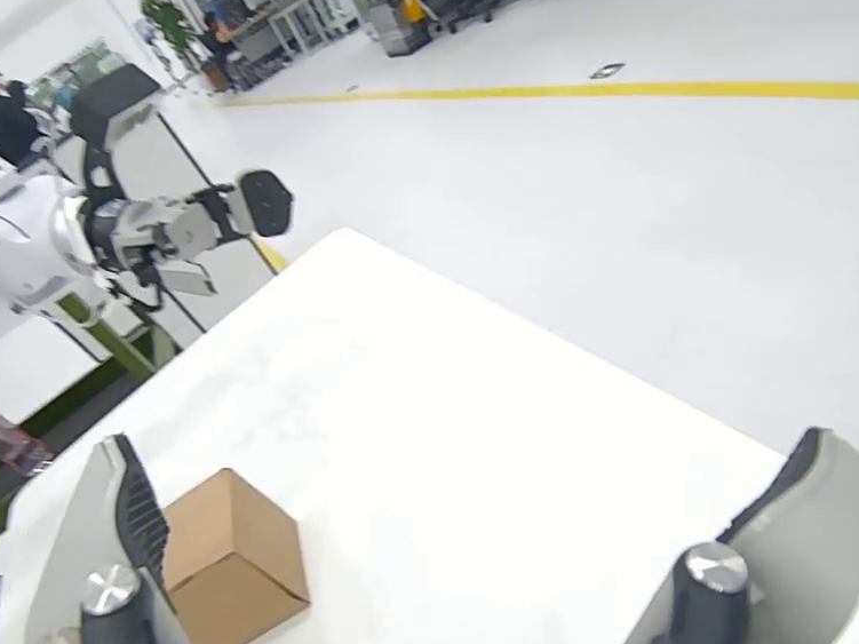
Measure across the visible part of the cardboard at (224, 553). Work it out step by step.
Physical size ≈ 11.0 cm
Edge pixels: (187, 493), (271, 628)
Apparent size = √((271 − 187)² + (628 − 493)²) = 159 px
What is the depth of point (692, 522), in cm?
28.8
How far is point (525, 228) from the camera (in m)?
1.745
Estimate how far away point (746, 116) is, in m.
1.637
